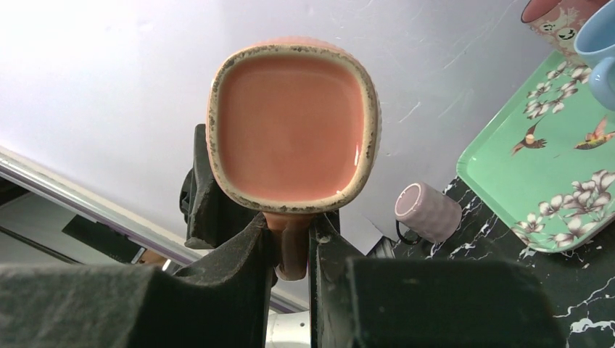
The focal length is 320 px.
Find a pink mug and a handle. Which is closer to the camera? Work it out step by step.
Pink mug: pixel (556, 18), depth ~ 42.7 cm
Handle: pixel (600, 88), depth ~ 35.4 cm
Depths: 35.4 < 42.7
Answer: handle
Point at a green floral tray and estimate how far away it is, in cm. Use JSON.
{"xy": [537, 162], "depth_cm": 46.1}
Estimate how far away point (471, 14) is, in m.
0.561
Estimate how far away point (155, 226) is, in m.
0.759
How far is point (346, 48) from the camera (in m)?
0.592
